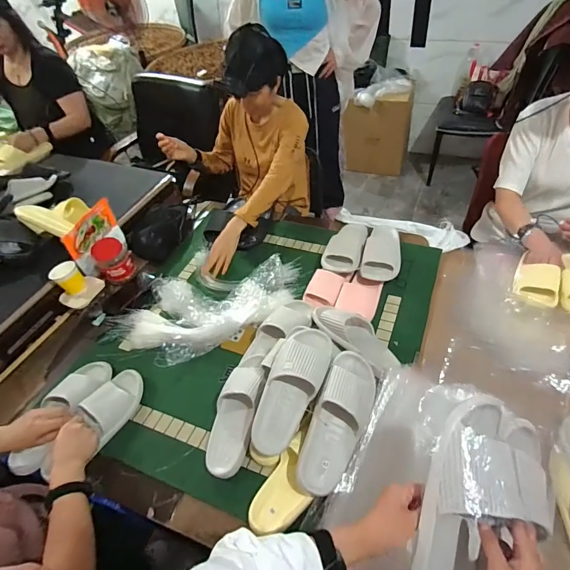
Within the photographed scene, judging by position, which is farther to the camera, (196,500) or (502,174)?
(502,174)

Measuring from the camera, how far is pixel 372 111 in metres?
2.066

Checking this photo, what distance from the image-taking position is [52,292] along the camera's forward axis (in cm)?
108.9

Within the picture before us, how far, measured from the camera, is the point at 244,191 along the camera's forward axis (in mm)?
1449

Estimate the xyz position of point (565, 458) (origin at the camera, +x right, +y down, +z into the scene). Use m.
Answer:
(0.514, 0.317, 0.634)

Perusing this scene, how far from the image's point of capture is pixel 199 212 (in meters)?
1.394

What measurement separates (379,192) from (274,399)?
5.865 feet

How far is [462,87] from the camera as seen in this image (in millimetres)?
1932

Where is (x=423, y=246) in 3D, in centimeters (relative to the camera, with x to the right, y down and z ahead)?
(42.4, -11.7, 107.7)

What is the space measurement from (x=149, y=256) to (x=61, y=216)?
28.5 centimetres

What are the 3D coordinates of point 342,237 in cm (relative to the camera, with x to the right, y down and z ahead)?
(17.8, -14.5, 109.3)

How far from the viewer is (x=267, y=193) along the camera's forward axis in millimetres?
1163

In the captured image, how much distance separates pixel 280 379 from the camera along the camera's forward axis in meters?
0.726

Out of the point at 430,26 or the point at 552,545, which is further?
the point at 430,26

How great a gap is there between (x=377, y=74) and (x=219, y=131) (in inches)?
46.90

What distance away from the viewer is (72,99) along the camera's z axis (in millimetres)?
1628

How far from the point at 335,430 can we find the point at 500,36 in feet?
6.990

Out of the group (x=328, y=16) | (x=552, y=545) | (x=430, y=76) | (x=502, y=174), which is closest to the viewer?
(x=552, y=545)

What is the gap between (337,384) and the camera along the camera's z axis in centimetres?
72.3

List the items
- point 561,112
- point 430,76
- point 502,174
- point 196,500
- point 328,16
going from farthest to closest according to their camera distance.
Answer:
1. point 430,76
2. point 328,16
3. point 502,174
4. point 561,112
5. point 196,500

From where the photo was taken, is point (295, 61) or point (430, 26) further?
point (430, 26)

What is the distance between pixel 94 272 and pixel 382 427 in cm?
94.1

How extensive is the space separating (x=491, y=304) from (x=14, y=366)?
4.025ft
